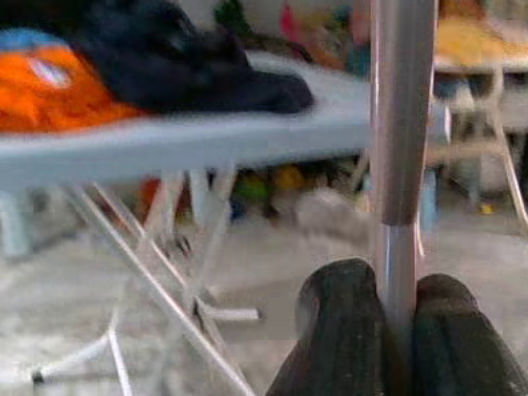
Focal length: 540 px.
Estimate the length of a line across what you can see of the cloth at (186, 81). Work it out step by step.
Actual size ≈ 12.0 cm
Opposite edges: (169, 111), (216, 32)
Size in the image = √((216 - 169)² + (111 - 32)²) = 92 px
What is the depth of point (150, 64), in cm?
63.0
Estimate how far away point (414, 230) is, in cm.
8.2
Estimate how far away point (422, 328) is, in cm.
7.6
